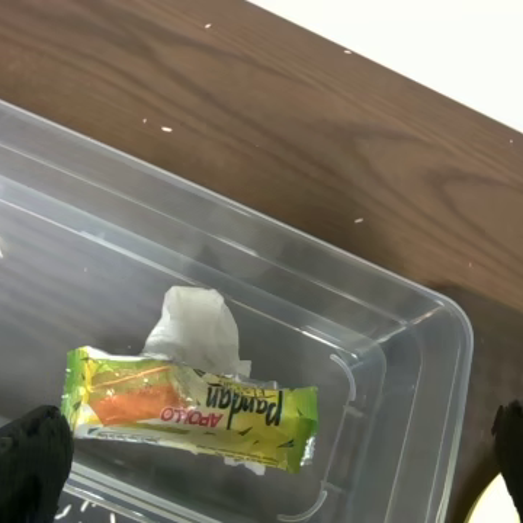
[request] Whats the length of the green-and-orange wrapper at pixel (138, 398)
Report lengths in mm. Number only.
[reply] 131
